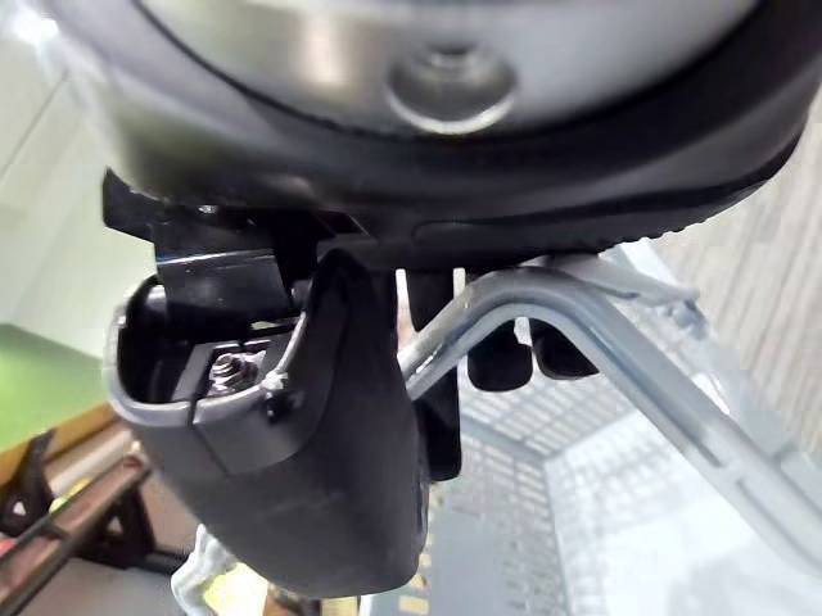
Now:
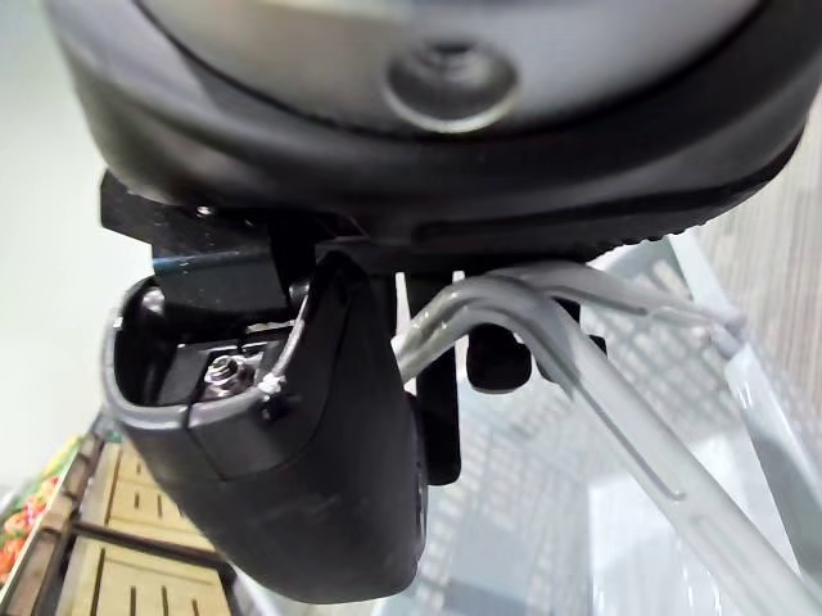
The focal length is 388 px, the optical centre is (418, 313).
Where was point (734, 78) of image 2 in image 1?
on the gripper
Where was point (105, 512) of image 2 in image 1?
hidden
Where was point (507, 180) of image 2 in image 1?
on the gripper
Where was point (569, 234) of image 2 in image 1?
on the gripper
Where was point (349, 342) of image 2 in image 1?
on the gripper
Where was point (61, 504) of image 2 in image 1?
hidden
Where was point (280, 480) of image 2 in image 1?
on the gripper
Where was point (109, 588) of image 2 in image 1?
hidden
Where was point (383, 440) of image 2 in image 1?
on the gripper
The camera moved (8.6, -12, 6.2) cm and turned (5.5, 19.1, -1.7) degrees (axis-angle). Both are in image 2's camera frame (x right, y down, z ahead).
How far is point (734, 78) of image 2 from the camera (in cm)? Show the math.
In image 1: it moves with the camera, so can't triangulate
Depth: about 4.7 cm
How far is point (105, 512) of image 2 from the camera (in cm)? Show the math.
In image 1: hidden, so can't triangulate
Depth: about 108.1 cm
